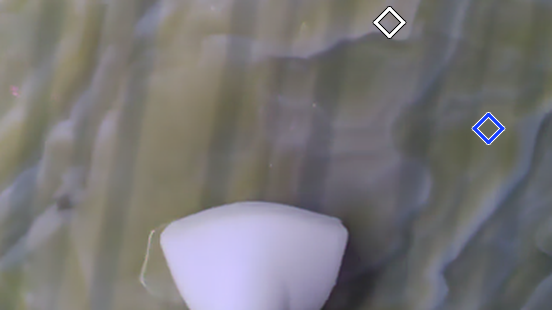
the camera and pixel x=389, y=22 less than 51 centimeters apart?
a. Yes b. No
a

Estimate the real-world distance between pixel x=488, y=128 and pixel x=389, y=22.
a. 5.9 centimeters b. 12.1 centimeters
a

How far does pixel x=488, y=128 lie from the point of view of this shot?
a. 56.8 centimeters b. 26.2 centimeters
b

